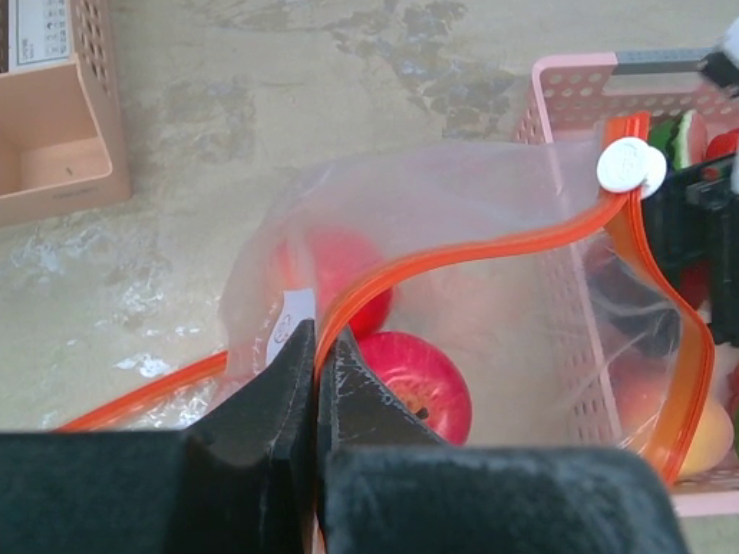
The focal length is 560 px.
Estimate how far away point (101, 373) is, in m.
0.382
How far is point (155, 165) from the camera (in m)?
0.440
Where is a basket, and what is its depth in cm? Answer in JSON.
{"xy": [39, 129], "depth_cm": 41.7}
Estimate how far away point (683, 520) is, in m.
0.362
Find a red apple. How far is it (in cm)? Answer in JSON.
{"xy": [419, 373], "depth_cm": 26.2}
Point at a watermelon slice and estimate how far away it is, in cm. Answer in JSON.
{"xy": [680, 138], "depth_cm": 39.4}
